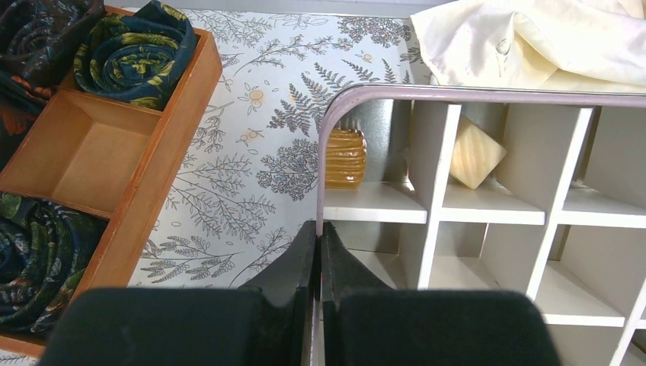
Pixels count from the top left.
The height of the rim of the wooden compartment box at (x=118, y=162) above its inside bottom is 4.6 cm.
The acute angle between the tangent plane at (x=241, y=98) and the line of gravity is 90 deg.
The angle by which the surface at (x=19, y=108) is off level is 68 deg.
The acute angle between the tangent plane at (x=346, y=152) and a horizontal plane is 15 deg.
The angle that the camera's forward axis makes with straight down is 22 deg.
